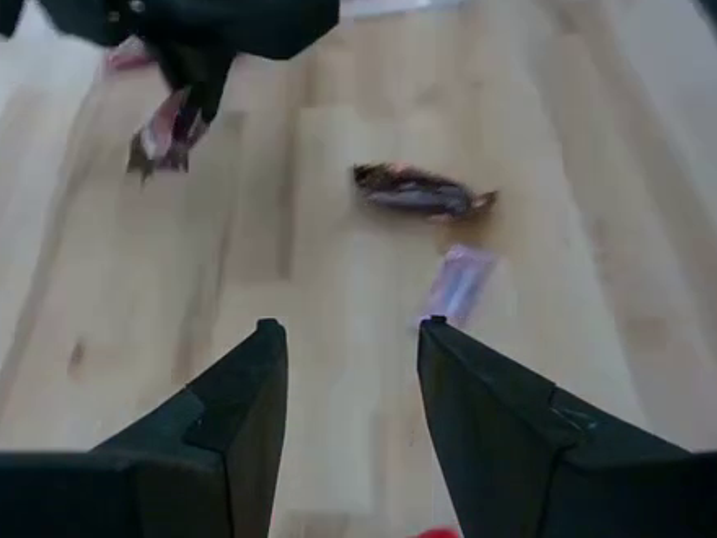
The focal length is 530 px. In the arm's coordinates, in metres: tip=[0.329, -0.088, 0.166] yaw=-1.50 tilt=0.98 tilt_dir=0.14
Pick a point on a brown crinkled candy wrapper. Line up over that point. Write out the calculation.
Brown crinkled candy wrapper: at (396, 186)
Where the gripper would land: (365, 503)
Offset right in the picture ≈ 0.030 m
Offset up in the picture ≈ 0.172 m
Picture right, in the arm's axes = (cos(yaw), sin(yaw)) = (cos(-1.50), sin(-1.50)) = (0.071, -0.997)
Picture up, in the arm's axes = (-sin(yaw), cos(yaw)) = (0.997, 0.071)
Move = offset right × picture right + offset up × picture up = 0.030 × (0.071, -0.997) + 0.172 × (0.997, 0.071) = (0.174, -0.018) m
Goal = tip + move = (0.329, -0.088) + (0.174, -0.018) = (0.503, -0.106) m
Length of the move = √(0.174² + (-0.018)²) = 0.175 m
Lined up to begin with (within 0.02 m)? 0.175 ≥ 0.02, so no
